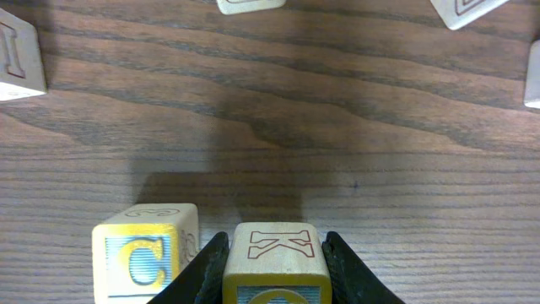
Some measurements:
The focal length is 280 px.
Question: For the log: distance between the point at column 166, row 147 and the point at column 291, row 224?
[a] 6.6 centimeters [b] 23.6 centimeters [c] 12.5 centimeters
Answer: a

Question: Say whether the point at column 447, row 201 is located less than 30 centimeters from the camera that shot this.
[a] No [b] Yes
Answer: b

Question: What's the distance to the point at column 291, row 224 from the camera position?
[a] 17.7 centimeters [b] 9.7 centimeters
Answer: b

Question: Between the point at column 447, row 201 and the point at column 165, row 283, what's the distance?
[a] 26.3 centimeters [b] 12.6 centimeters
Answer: b

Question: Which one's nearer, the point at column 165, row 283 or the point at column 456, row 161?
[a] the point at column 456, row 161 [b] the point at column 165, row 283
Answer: b

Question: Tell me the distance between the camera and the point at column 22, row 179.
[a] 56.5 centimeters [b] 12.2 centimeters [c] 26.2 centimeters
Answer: b

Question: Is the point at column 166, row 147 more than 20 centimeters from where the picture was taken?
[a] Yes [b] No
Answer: b

